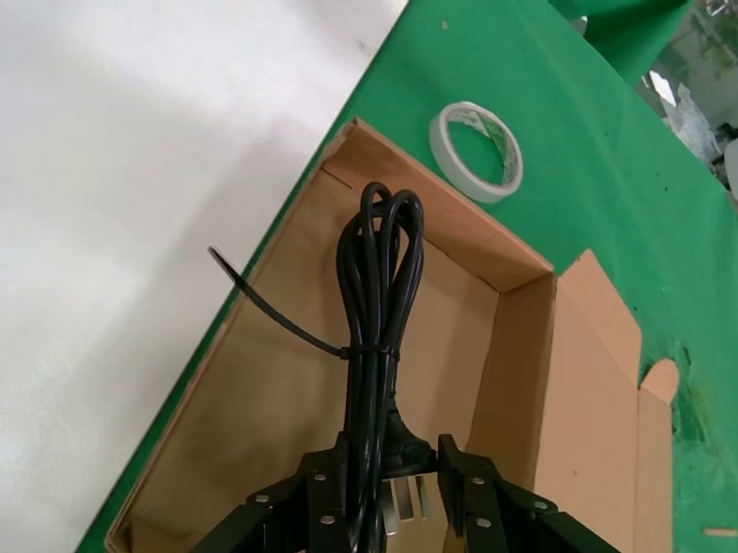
<question>the depth at the point at <202, 160> (centimetres)?</question>
<answer>That's 25.9 centimeters.</answer>
<question>How far is the point at <217, 171> from where the picture was taken (centimetres)?</question>
<answer>The depth is 26.2 centimeters.</answer>
<question>Pick the farther one: the point at <106, 278> or the point at <155, 20>.</question>
<answer>It's the point at <155, 20>.</answer>
